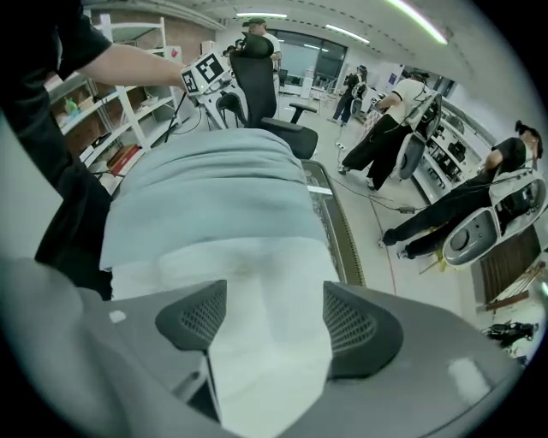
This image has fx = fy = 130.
Prompt: From this vantage point, how far off is pixel [259, 126]? A rough figure will do. Say it as you would aloud.
Response: eighty-one centimetres

Prompt: Check which of pixel [339, 170] and pixel [221, 145] is farther from the camera.
Response: pixel [339, 170]

Prompt: At what distance from the camera does pixel [185, 125] appear? A rough figure will do. Say it as you would aloud.
Response: one hundred ninety centimetres

